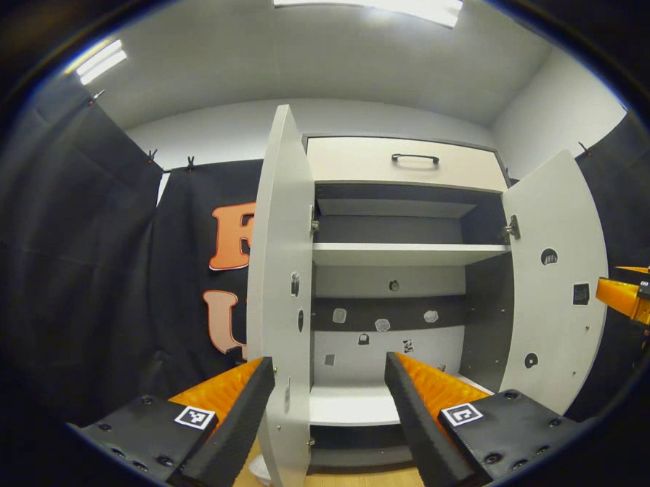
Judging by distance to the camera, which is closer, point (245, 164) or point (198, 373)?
point (198, 373)

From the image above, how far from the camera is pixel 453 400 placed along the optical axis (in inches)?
2.45

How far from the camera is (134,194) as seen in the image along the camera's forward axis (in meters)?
0.345

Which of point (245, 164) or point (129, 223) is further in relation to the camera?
point (245, 164)

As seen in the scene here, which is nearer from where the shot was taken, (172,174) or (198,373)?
(198,373)

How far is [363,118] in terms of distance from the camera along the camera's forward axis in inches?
40.91

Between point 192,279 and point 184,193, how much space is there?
22.1 cm

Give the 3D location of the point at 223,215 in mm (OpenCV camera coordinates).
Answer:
(-206, -67, 437)

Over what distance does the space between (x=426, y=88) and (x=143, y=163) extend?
53.07 inches

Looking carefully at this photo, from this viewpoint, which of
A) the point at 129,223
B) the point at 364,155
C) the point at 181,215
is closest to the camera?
the point at 364,155

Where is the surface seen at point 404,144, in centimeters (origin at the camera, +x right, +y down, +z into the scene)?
(9.4, -13.5, 24.2)

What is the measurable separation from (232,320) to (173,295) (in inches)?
5.24

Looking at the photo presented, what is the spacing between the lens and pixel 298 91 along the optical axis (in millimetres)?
1061

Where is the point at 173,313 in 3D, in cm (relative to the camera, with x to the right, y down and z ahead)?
(-29.5, 15.2, 36.1)

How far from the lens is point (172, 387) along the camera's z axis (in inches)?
11.69

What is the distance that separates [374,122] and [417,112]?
12.04 inches

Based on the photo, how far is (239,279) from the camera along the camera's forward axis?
41.5cm

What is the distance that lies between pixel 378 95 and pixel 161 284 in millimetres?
1393

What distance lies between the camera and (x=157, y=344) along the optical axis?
318mm

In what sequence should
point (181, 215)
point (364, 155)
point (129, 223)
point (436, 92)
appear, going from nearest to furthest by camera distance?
point (364, 155)
point (129, 223)
point (181, 215)
point (436, 92)

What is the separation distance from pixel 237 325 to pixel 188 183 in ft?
1.217

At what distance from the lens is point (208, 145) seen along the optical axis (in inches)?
37.01

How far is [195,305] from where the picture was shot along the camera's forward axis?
1.285ft
